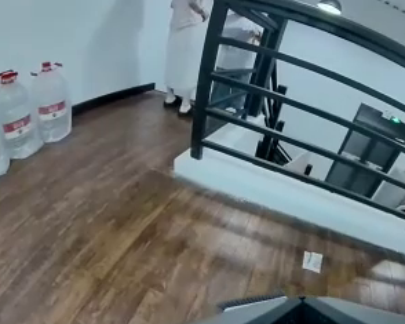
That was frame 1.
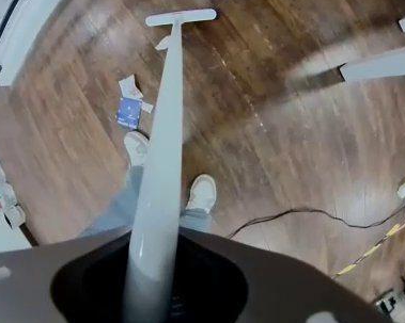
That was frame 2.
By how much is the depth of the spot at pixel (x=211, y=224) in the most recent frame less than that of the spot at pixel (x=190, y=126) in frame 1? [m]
1.23 m
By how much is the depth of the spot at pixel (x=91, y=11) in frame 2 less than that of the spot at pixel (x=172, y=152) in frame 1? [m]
1.11 m
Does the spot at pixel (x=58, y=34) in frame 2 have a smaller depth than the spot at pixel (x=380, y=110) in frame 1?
yes
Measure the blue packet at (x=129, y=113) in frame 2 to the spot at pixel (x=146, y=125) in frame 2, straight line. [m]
~0.09 m
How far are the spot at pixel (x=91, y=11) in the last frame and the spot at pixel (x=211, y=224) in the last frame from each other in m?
~1.15 m
